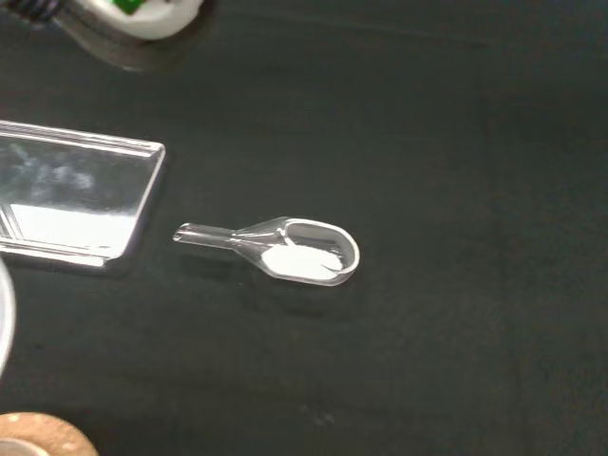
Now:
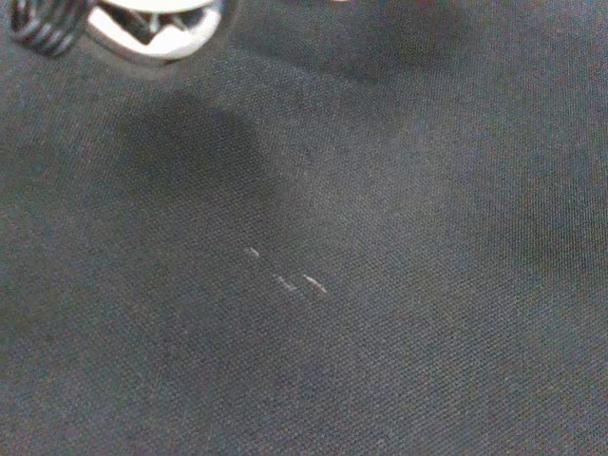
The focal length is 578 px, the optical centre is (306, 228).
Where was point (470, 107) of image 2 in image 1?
[401, 324]
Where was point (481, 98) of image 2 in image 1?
[406, 319]
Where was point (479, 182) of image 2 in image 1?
[407, 361]
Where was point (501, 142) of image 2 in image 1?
[417, 340]
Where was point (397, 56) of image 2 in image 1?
[364, 303]
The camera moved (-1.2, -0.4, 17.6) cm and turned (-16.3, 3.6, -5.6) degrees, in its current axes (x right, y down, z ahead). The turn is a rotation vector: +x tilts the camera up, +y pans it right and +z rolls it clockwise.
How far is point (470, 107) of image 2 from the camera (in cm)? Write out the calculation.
Same point in image 1: (401, 324)
Lens distortion: small
Corrected for the turn = (401, 324) rotated by (16.3, -3.6, 5.6) degrees = (362, 165)
Parallax in x = 362 - 470 = -108 px
Pixels from centre = 362 - 306 = 56 px
Depth = (focal length · move right - pixels from centre · move ahead) / parallax = (578 · (-1.2) - 56 · 17.6) / (-108) = (-693.6 - 985.6) / (-108) = -1679.2 / (-108) = 15.5 cm
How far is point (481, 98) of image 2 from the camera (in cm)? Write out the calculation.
Same point in image 1: (406, 319)
Lens distortion: small
Corrected for the turn = (406, 319) rotated by (16.3, -3.6, 5.6) degrees = (367, 161)
Parallax in x = 367 - 481 = -114 px
Pixels from centre = 367 - 306 = 61 px
Depth = (focal length · move right - pixels from centre · move ahead) / parallax = (578 · (-1.2) - 61 · 17.6) / (-114) = (-693.6 - 1073.6) / (-114) = -1767.2 / (-114) = 15.5 cm
